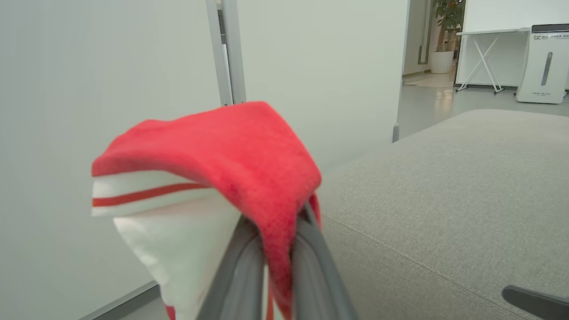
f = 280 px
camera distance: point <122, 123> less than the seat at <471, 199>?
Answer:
no
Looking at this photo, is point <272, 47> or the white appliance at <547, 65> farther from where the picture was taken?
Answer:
the white appliance at <547, 65>
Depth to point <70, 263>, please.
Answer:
approximately 56.4 centimetres
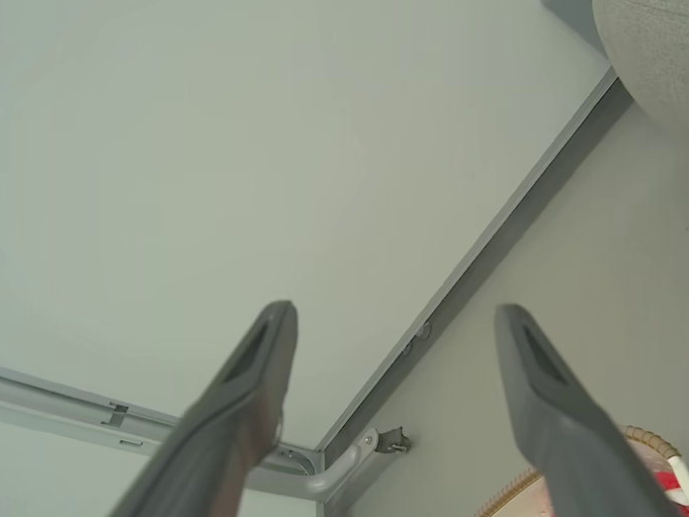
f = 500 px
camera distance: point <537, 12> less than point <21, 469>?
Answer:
yes
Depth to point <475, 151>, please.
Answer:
approximately 74.3 centimetres
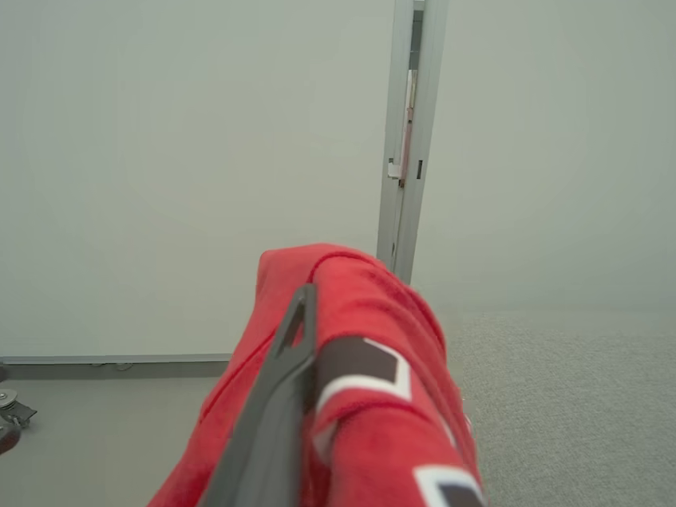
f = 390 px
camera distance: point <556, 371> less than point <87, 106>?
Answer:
yes
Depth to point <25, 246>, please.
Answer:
approximately 70.1 centimetres
